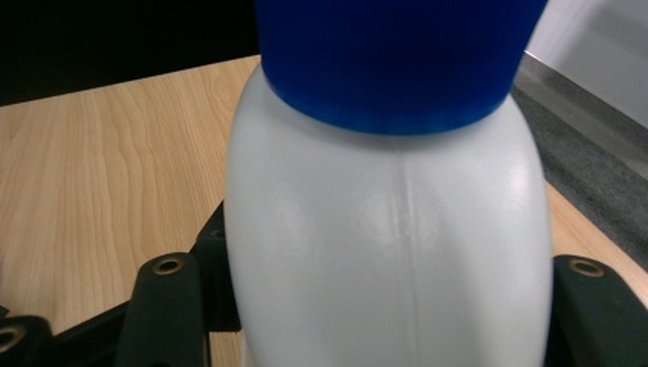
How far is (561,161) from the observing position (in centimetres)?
114.8

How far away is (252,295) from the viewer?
61 mm

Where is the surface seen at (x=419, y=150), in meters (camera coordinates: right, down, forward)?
(0.019, -0.006, 0.065)

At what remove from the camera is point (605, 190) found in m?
1.07

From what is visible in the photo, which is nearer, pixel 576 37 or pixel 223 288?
pixel 223 288

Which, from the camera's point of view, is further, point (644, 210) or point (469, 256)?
point (644, 210)

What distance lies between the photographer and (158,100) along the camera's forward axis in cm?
40.1

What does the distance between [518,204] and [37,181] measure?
407 millimetres

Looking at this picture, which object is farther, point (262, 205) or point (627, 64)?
point (627, 64)

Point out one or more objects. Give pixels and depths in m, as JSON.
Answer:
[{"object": "bottle", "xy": [390, 246], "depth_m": 0.057}]

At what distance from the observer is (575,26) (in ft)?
4.10

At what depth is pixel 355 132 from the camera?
0.219ft

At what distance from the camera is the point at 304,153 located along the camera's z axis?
0.07 meters

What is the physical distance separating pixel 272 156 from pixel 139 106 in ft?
1.30

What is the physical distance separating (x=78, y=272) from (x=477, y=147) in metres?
0.31

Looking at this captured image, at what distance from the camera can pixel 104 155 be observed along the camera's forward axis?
0.34 meters

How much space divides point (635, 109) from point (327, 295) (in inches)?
62.22

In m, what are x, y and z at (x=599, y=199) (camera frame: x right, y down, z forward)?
(0.879, 0.052, 1.047)
